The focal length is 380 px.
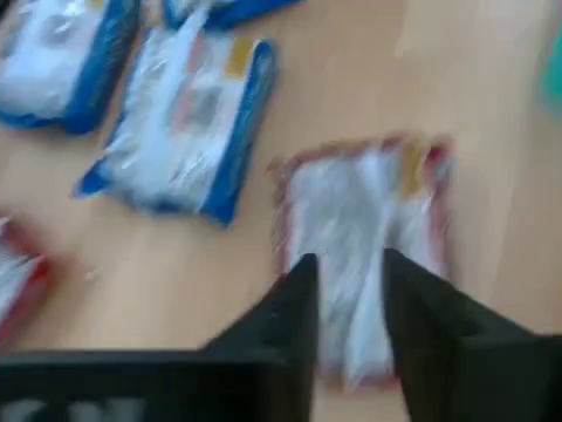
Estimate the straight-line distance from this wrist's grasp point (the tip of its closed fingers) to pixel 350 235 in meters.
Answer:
0.096

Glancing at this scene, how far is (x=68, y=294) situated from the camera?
0.922ft

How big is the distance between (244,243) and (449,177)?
0.140 meters

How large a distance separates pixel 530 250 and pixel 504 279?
0.024 m

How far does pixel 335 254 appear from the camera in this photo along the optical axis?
203 mm

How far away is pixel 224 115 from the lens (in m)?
0.255

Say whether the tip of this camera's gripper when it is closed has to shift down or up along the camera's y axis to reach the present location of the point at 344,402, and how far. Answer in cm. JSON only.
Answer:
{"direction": "down", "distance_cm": 9.0}

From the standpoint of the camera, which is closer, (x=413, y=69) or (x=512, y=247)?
(x=512, y=247)

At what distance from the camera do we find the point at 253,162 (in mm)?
273

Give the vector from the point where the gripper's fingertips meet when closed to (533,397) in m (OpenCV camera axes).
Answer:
(0.009, 0.002, -0.068)

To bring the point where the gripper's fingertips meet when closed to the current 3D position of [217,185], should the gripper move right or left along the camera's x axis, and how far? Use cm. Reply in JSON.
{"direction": "left", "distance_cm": 5.9}

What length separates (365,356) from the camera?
188mm

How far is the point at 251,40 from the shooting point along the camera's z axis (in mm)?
267

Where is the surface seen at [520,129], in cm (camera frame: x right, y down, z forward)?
(15.3, -5.2, 23.0)

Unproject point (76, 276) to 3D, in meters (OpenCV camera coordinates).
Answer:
(-0.146, 0.047, 0.284)

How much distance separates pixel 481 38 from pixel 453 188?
115 mm

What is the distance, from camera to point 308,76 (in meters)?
0.284

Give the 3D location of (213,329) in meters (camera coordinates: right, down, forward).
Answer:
(-0.042, 0.076, 0.245)

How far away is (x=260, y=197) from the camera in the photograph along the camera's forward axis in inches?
10.39

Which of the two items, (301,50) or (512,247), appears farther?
(301,50)

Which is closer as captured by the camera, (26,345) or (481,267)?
(481,267)

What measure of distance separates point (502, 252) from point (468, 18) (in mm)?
172

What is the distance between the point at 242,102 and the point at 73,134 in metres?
0.143

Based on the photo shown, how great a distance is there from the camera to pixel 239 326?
0.219 ft

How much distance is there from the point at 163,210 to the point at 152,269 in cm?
4.1
